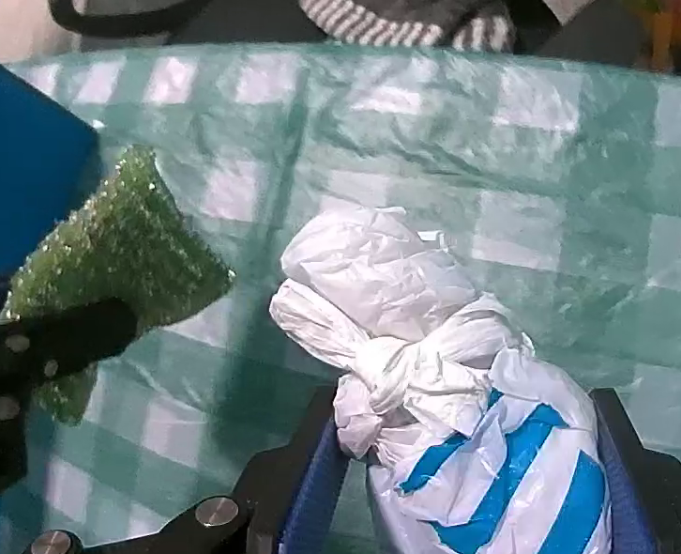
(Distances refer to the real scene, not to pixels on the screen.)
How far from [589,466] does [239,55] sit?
278 millimetres

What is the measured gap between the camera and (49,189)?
312 millimetres

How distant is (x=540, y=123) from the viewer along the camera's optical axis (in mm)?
228

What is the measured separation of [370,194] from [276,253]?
1.99 inches

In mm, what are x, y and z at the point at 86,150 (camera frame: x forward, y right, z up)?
(329, -160, 75)

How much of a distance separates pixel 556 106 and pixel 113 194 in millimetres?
179

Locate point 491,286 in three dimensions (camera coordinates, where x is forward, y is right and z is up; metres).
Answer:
(0.221, 0.058, -0.004)

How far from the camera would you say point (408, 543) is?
9.9 cm

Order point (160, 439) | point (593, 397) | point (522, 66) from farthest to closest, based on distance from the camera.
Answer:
point (160, 439) > point (522, 66) > point (593, 397)

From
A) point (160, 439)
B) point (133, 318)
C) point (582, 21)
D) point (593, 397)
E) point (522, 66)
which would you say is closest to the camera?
point (593, 397)

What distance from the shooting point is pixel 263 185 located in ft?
0.896

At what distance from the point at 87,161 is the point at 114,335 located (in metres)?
0.204

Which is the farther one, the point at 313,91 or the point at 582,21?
the point at 582,21

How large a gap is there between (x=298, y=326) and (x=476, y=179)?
0.146 meters

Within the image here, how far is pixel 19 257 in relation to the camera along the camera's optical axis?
0.302 m

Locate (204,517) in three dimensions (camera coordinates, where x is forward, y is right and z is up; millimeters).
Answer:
(82, -22, -36)

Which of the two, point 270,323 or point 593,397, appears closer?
point 593,397

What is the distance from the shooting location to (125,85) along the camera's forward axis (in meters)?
0.334

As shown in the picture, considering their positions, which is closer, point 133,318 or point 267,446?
point 133,318

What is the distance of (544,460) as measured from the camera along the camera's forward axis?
0.096 metres

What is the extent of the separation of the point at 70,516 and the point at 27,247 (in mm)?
151

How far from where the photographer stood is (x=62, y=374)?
148 mm

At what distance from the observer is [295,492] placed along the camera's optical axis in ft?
0.290
